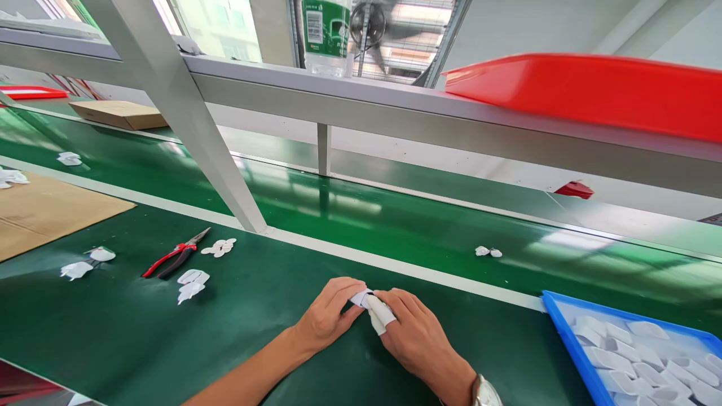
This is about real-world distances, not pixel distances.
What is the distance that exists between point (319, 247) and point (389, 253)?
0.200m

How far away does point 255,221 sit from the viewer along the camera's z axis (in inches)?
18.63

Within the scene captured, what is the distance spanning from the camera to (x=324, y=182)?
2.741 ft

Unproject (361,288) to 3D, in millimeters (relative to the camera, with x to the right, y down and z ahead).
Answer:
(-1, 189, 300)

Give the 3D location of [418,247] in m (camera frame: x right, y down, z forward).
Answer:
(0.179, 0.182, 0.555)

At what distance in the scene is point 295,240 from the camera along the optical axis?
0.482 m

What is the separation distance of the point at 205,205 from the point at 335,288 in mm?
628

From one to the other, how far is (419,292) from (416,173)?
0.912 meters

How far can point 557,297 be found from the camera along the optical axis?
0.420 metres

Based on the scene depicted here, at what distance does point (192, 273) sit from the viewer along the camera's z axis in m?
0.367

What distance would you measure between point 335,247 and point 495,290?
41.6 cm

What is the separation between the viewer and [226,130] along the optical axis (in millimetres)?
1140

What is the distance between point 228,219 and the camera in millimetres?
503

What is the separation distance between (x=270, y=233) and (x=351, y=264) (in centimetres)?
25.7

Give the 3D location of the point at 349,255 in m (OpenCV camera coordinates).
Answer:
(-0.032, 0.175, 0.457)

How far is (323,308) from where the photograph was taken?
26.4 cm

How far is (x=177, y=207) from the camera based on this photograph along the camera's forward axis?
49.7 cm

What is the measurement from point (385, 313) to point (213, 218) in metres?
0.535
